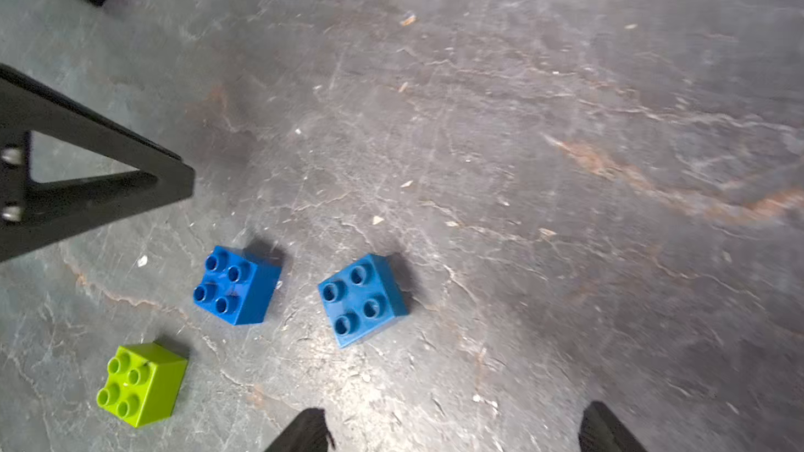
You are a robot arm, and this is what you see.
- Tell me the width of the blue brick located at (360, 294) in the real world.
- 3.6 cm
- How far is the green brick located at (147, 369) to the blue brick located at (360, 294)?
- 13.2 cm
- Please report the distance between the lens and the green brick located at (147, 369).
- 20.2 cm
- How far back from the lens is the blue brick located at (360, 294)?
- 17.7 cm
